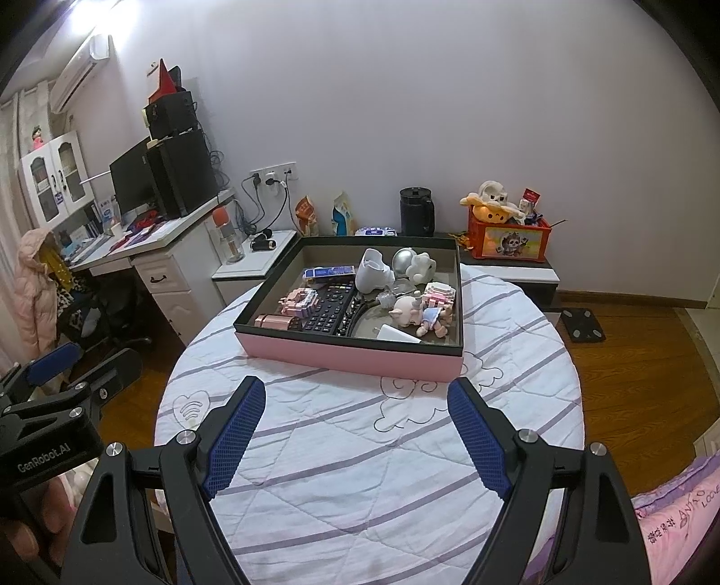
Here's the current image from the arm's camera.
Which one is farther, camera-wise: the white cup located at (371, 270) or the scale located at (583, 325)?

The scale

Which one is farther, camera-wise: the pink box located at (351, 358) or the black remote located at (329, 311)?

The black remote

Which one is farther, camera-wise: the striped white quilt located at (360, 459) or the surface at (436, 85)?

The surface at (436, 85)

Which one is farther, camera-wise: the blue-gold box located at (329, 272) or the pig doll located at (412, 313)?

The blue-gold box

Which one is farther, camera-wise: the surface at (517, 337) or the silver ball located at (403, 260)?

The silver ball located at (403, 260)

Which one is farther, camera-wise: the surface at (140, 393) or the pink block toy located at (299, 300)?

The surface at (140, 393)

